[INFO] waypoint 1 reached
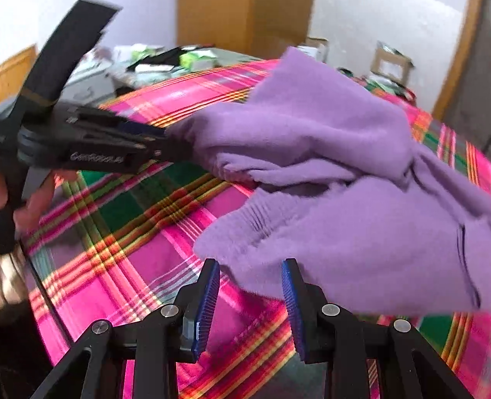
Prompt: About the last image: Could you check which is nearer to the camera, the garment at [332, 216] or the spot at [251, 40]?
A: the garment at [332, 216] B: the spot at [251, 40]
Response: A: the garment at [332, 216]

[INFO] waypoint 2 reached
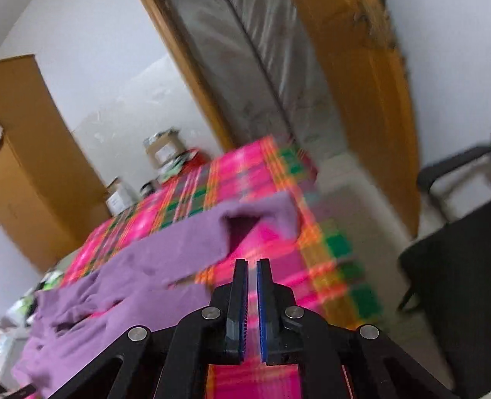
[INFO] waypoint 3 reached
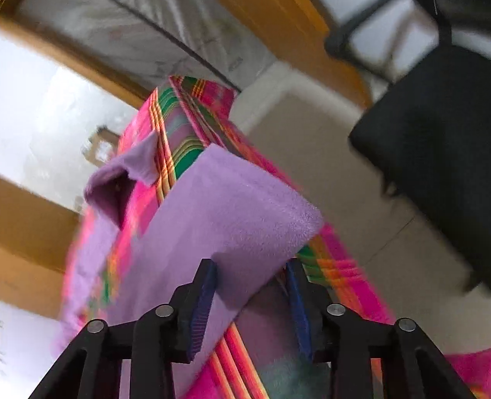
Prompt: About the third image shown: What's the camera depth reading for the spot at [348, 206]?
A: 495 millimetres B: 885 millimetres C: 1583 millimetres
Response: B: 885 millimetres

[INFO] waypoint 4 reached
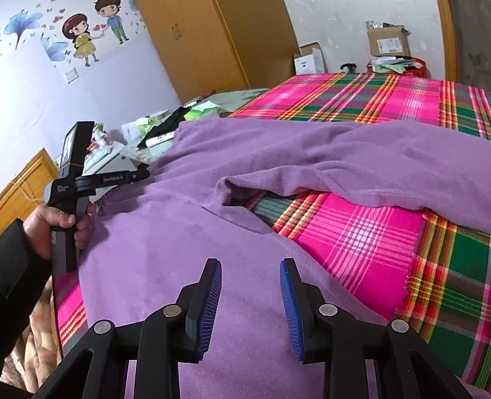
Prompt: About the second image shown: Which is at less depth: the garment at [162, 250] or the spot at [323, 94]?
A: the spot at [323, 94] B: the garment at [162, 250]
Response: B: the garment at [162, 250]

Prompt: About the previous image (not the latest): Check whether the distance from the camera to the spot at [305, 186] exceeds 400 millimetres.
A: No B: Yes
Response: B: Yes

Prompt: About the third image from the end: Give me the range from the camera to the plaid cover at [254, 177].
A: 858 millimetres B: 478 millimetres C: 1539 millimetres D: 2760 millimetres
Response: B: 478 millimetres

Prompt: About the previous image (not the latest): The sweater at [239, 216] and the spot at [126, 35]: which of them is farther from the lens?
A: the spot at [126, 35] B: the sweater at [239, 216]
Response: A: the spot at [126, 35]

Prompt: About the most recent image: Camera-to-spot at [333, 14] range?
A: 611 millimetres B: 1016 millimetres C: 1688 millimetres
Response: B: 1016 millimetres

